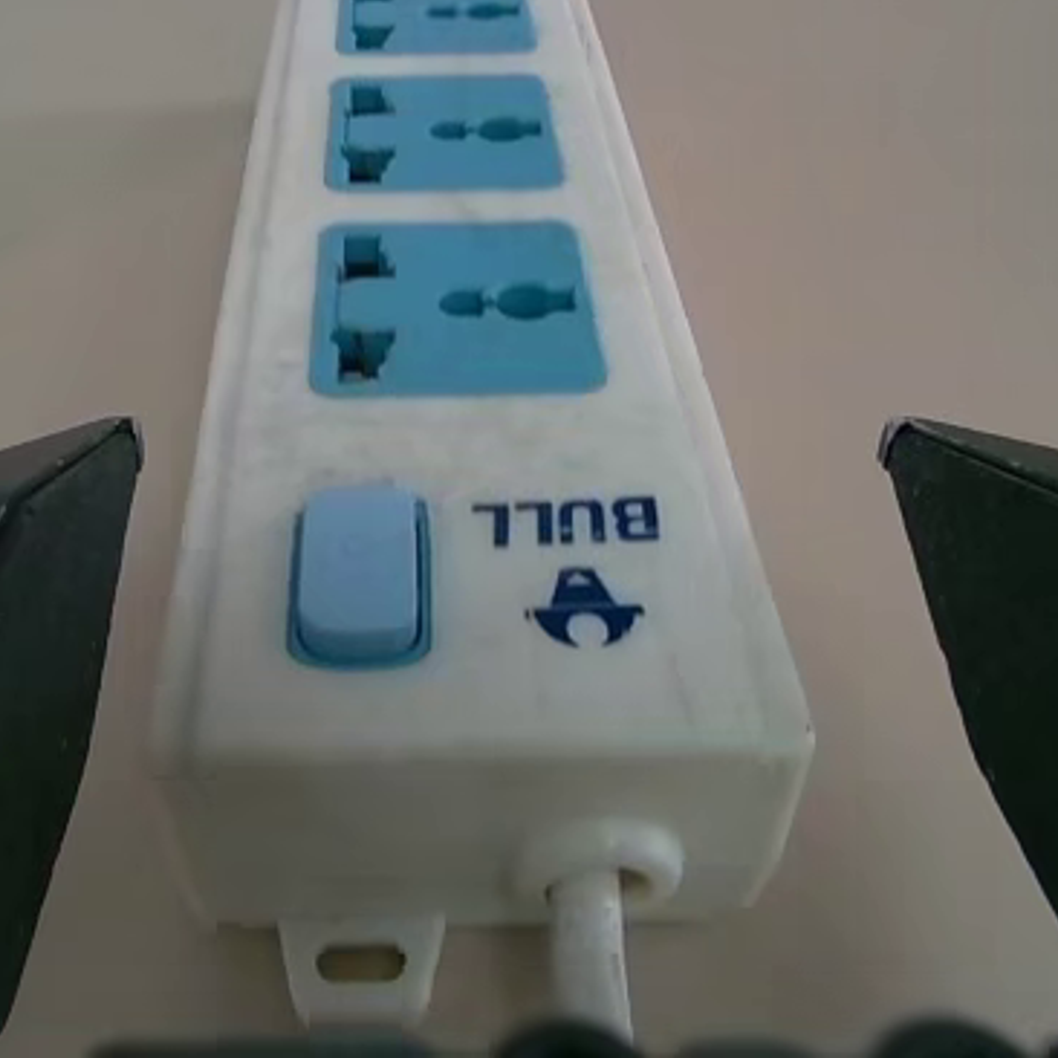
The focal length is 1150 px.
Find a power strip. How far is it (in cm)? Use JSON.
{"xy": [475, 680], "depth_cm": 9.7}
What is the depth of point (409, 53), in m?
0.189
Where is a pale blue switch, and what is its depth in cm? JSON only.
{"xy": [359, 539], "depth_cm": 10.6}
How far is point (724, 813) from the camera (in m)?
0.098
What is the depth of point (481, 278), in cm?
14.0
